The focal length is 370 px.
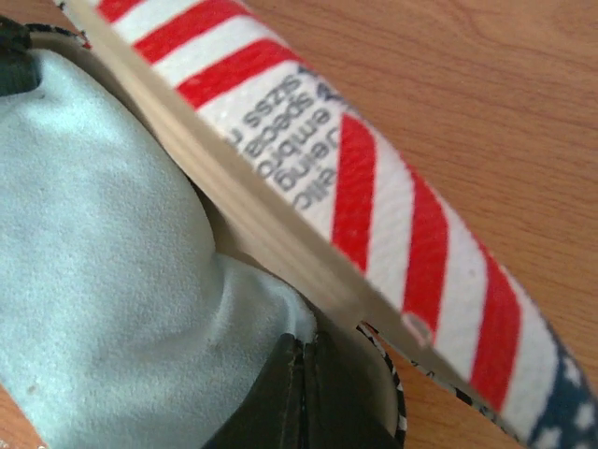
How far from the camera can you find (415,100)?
106 millimetres

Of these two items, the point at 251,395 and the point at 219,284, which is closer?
the point at 251,395

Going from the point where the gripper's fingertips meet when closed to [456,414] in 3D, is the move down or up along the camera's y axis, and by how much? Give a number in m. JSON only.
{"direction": "down", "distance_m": 0.017}

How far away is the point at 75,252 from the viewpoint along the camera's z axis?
8.8cm

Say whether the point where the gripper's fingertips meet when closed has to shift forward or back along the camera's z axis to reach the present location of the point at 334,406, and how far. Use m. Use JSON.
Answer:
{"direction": "back", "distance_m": 0.037}

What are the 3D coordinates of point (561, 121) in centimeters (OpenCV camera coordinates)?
(7.2, -2.8, 9.9)

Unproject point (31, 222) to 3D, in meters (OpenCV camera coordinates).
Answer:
(-0.067, 0.000, 0.091)

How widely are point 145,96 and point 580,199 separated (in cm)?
12.2

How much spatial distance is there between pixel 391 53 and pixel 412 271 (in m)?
0.080

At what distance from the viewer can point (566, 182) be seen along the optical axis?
97 millimetres

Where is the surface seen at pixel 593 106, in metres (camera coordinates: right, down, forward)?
(0.080, -0.032, 0.099)

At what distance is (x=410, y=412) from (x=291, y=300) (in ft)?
0.142

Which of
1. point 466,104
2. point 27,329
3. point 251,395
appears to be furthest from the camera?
point 466,104

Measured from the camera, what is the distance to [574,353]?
0.302 feet

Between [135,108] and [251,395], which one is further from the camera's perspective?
[135,108]

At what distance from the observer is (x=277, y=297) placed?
97mm

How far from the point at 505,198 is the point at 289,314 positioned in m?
0.066

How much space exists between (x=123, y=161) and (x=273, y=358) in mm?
64

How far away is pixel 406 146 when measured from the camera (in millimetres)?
105

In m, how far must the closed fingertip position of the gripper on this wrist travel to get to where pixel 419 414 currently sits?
0.035

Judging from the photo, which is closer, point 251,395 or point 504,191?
point 251,395

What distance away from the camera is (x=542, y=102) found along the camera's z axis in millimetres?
101

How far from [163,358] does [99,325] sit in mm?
16

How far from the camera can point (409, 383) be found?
97 mm

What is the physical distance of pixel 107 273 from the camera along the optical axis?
0.087 m

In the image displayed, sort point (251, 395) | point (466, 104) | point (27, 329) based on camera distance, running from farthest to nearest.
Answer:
point (466, 104), point (27, 329), point (251, 395)

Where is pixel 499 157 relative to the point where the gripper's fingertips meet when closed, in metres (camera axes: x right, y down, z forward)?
(0.054, -0.051, 0.005)
